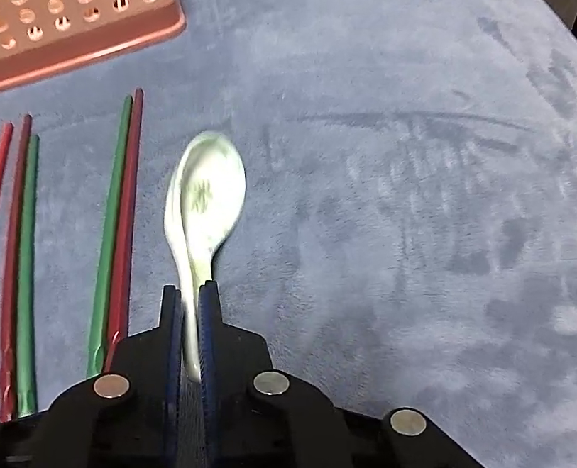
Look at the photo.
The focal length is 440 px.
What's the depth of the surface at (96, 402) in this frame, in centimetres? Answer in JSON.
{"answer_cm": 7.0}

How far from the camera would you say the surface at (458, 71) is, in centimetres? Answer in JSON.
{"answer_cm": 24.7}

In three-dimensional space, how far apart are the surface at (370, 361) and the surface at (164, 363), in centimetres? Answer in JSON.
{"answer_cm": 9.8}

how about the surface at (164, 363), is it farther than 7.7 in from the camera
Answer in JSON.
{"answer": false}

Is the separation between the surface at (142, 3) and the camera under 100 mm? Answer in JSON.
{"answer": false}

